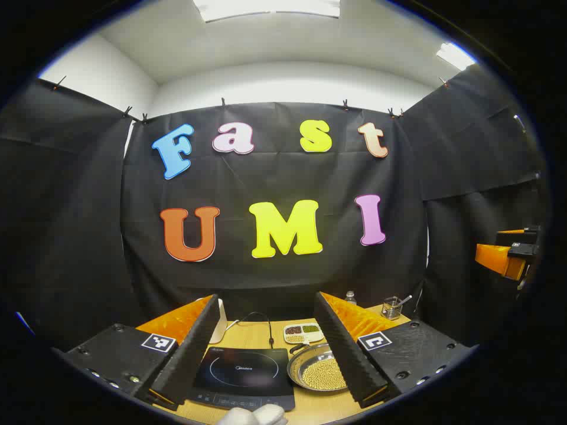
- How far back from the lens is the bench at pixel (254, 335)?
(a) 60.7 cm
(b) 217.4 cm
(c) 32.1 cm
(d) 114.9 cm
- a
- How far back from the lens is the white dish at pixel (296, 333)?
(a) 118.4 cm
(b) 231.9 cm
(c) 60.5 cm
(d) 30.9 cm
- c
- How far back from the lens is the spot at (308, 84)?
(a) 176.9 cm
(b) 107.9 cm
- b
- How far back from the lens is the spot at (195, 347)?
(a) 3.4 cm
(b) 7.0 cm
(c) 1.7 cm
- b
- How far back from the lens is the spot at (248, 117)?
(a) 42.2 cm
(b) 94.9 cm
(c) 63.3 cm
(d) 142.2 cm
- b
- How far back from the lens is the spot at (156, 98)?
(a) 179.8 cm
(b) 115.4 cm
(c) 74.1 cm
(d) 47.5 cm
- b
